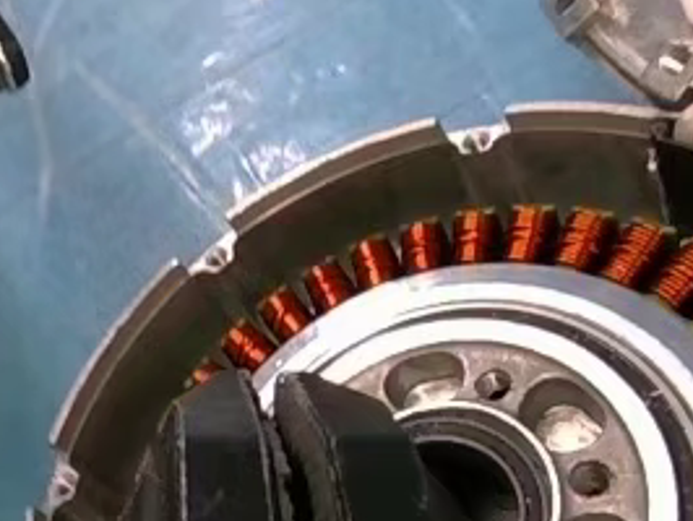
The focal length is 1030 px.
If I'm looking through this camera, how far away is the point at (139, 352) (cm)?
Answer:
12.1 cm.
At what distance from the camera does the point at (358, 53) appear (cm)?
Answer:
21.2 cm.
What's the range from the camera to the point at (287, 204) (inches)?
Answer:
5.0 in.
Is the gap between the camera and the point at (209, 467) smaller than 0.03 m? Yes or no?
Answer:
No.
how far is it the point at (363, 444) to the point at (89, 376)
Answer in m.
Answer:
0.047 m.
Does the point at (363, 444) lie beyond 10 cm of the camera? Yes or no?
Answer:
No.
